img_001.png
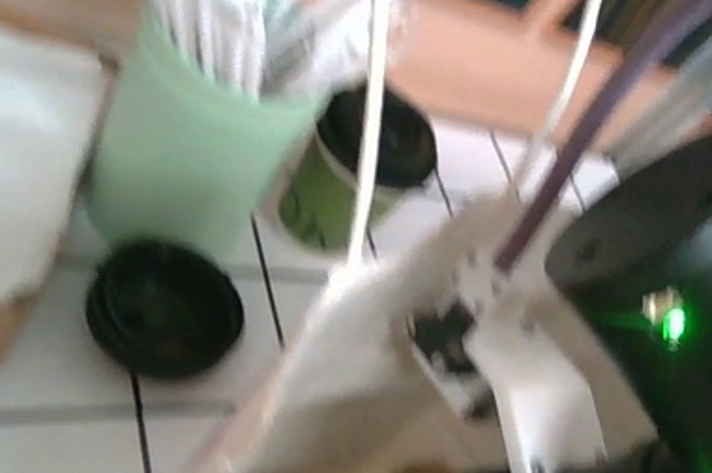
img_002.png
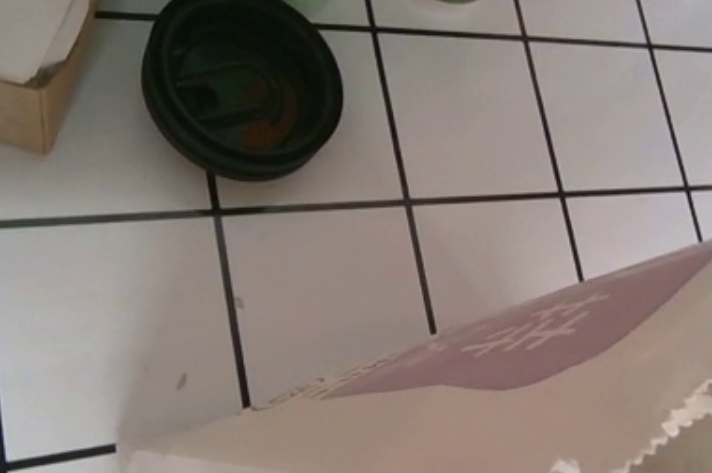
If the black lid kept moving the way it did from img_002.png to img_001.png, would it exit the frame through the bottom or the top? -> the bottom
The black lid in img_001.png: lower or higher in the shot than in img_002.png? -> lower
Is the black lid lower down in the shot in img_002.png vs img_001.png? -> no
